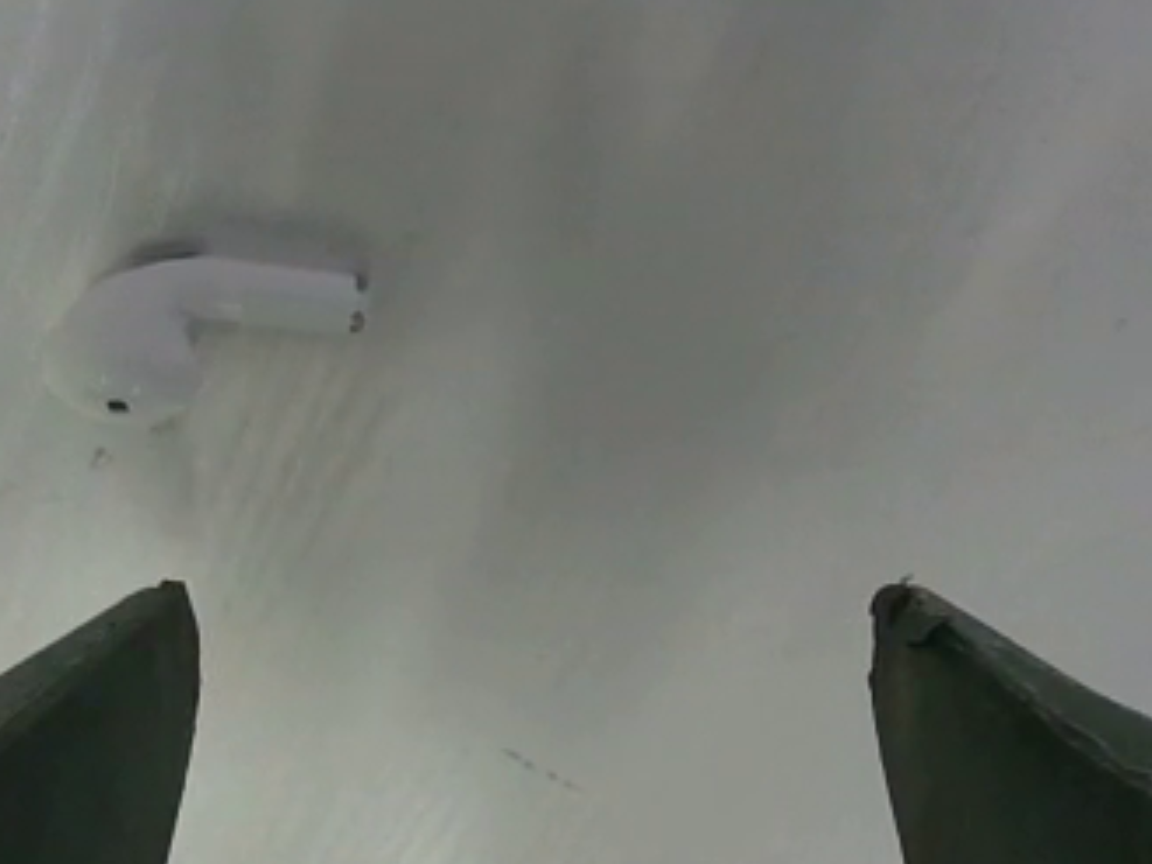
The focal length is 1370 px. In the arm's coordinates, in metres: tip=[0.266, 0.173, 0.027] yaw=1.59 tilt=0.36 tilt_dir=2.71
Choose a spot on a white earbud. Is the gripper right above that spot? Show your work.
White earbud: at (117, 358)
Where the gripper would land: (510, 519)
Gap right in the picture ≈ -0.042 m
Gap up in the picture ≈ 0.026 m
Picture right, in the arm's axes = (cos(yaw), sin(yaw)) = (cos(1.59), sin(1.59)) = (-0.019, 1.000)
Picture up, in the arm's axes = (-sin(yaw), cos(yaw)) = (-1.000, -0.019)
Move = gap right * picture right + gap up * picture up = -0.042 * (-0.019, 1.000) + 0.026 * (-1.000, -0.019) = (-0.025, -0.042) m
Goal = tip + move = (0.266, 0.173) + (-0.025, -0.042) = (0.241, 0.131) m
Length of the move = sqrt((-0.025)^2 + (-0.042)^2) = 0.049 m
Lined up (within 0.02 m)? 0.049 >= 0.02, so no
